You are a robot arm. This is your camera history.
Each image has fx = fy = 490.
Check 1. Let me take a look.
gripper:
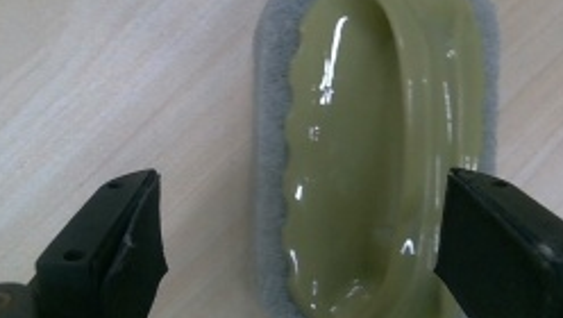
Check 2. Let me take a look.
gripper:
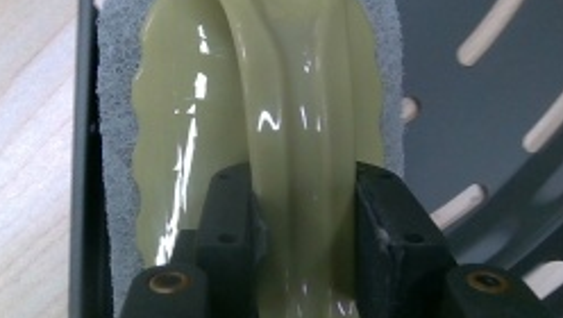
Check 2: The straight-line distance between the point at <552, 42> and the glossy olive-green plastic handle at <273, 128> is 13 centimetres.
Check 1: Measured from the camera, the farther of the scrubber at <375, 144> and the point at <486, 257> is the scrubber at <375, 144>.
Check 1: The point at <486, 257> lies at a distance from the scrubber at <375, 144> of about 6 centimetres.
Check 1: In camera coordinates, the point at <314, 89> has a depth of 15 centimetres.
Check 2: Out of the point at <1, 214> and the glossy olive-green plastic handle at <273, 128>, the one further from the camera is the point at <1, 214>.
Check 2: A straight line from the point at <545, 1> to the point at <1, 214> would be 20 centimetres long.
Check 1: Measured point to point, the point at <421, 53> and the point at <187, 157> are 8 centimetres apart.
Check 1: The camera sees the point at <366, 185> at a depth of 15 centimetres.
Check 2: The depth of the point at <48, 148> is 15 centimetres.
